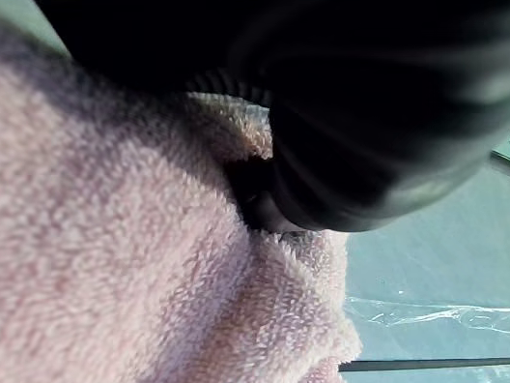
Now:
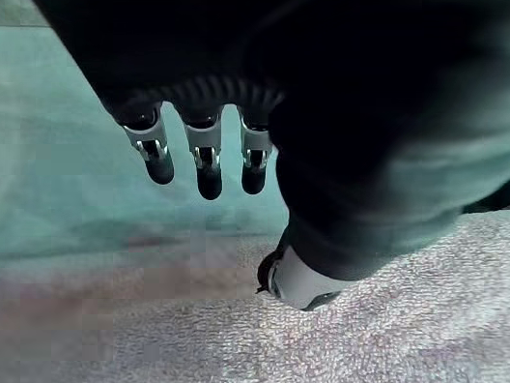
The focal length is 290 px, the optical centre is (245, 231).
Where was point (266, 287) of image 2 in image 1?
on the gripper
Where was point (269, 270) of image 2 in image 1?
on the gripper
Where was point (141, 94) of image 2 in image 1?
on the gripper
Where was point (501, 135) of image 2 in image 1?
on the gripper
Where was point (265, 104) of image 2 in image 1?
on the gripper
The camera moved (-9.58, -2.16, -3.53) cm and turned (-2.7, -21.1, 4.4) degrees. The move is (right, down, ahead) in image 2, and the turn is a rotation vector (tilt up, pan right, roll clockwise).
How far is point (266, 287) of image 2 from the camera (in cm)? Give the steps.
Match in image 1: it moves with the camera, so can't triangulate
Depth by eye ≈ 11.9 cm
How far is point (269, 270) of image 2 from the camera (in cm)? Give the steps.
Match in image 1: it moves with the camera, so can't triangulate
Depth by eye ≈ 11.2 cm
